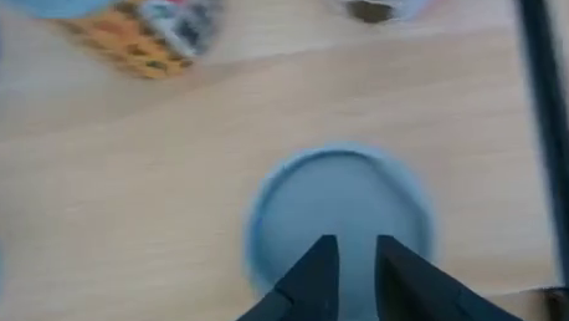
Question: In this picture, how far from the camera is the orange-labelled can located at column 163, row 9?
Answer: approx. 146 mm

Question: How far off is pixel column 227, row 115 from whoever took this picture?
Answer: approx. 175 mm

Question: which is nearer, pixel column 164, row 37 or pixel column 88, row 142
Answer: pixel column 164, row 37

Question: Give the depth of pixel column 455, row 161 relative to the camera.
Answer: approx. 157 mm

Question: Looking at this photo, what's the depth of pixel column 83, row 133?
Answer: approx. 184 mm

